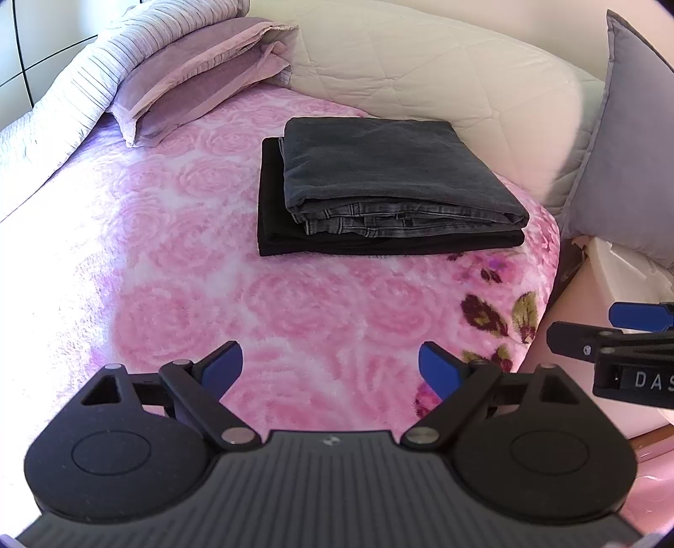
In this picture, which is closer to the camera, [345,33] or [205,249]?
[205,249]

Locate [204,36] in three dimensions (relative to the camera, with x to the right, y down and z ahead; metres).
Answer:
(-0.300, -0.551, 0.503)

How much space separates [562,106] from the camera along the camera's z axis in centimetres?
37.3

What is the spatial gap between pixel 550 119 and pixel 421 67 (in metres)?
0.261

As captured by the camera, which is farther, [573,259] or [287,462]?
[573,259]

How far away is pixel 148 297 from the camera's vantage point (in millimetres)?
328

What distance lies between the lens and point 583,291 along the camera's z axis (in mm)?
463

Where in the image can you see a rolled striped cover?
(105, 55)

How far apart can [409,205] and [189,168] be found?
388 millimetres

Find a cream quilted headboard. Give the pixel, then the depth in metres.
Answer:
[421,68], 0.486 metres

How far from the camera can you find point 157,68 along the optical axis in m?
0.471

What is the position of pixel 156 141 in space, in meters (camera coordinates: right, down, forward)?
(-0.375, -0.286, 0.529)

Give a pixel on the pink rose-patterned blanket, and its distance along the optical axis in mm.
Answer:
[177, 270], 355 mm

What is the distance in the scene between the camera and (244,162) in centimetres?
49.7

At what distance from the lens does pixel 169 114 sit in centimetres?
53.5

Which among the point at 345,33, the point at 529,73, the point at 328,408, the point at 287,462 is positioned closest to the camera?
the point at 287,462

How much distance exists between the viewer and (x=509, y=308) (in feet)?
1.092

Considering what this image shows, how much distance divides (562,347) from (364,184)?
0.254m

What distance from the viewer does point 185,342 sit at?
0.302m

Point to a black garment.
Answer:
(274, 202)

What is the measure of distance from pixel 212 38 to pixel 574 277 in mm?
944
